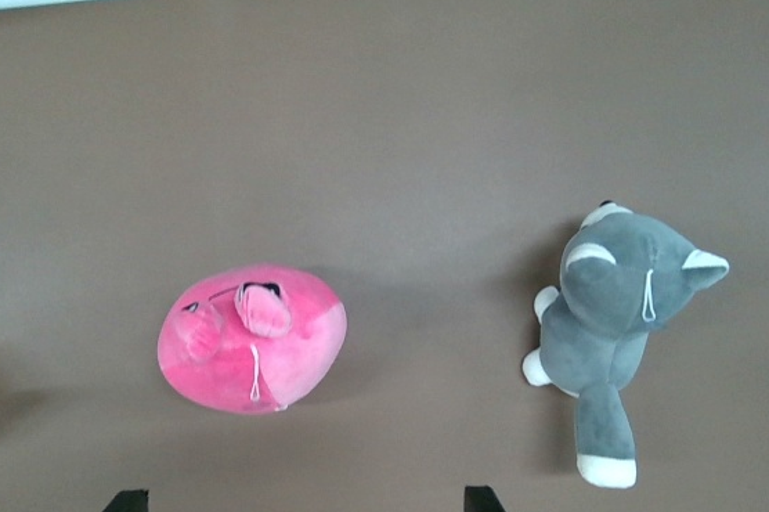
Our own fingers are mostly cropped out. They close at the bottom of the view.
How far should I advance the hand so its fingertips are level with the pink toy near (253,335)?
11.6 in

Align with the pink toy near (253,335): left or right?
left

